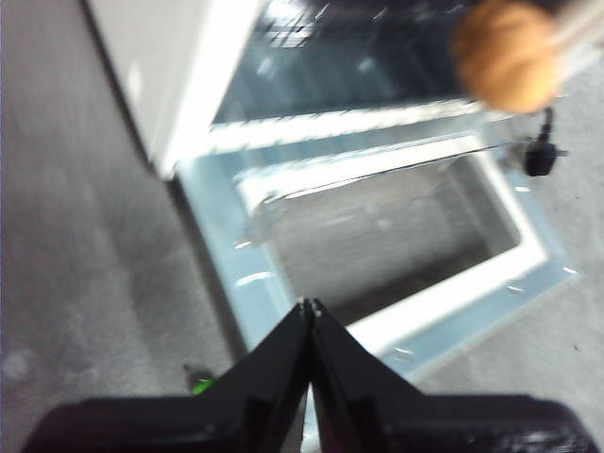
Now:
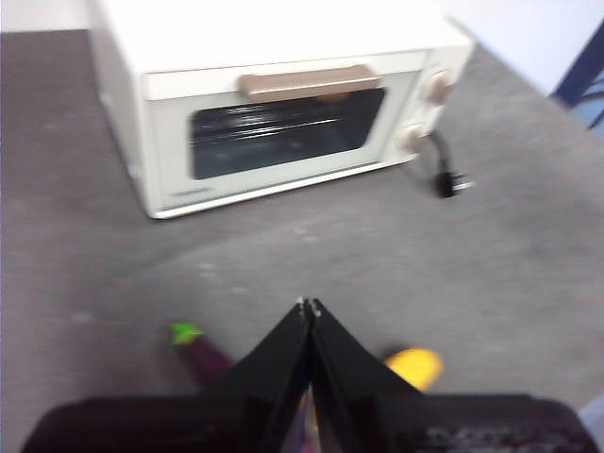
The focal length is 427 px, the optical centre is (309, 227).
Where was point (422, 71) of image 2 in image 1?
out of view
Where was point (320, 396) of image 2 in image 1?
on the gripper
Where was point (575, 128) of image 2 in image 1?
out of view
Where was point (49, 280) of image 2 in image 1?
out of view
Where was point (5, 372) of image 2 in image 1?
out of view
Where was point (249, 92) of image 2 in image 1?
out of view
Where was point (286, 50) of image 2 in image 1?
out of view
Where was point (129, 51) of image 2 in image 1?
out of view
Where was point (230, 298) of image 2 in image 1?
hidden
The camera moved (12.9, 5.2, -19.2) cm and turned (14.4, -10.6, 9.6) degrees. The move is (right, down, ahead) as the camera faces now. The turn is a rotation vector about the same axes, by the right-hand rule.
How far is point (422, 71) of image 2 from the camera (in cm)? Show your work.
Same point in image 1: out of view, so can't triangulate
Estimated depth ≈ 46.2 cm
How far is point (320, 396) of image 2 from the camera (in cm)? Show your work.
Same point in image 1: it moves with the camera, so can't triangulate
Estimated depth ≈ 10.1 cm
